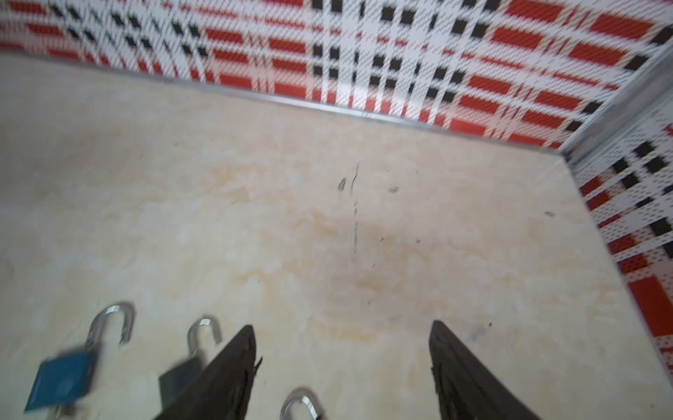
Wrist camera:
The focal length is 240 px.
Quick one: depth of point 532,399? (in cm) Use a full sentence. Looking through the camera, point 532,399 is about 22.7 cm away.
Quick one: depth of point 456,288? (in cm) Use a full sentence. Looking through the camera, point 456,288 is about 27.9 cm away.
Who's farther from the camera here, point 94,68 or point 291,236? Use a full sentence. In this photo, of point 94,68 and point 291,236, the more distant one is point 94,68.
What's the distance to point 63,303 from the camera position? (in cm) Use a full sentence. The depth at point 63,303 is 23.9 cm.
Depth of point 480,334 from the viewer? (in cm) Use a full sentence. The distance between the lens and point 480,334 is 25.5 cm.
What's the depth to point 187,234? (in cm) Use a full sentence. The distance between the lens and point 187,234 is 28.8 cm.
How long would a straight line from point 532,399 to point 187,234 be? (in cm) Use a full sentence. The distance of point 532,399 from point 187,234 is about 40.4 cm.
